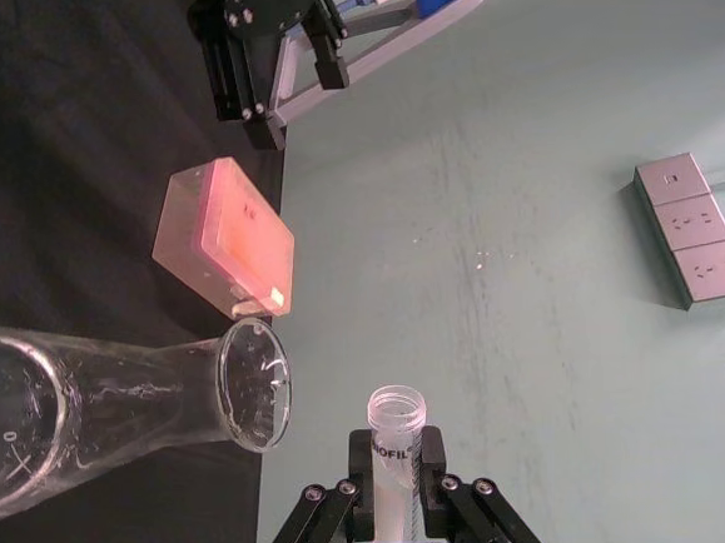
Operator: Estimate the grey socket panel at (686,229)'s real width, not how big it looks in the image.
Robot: About 3.7 inches.
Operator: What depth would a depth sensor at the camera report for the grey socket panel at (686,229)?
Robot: About 29.3 inches.
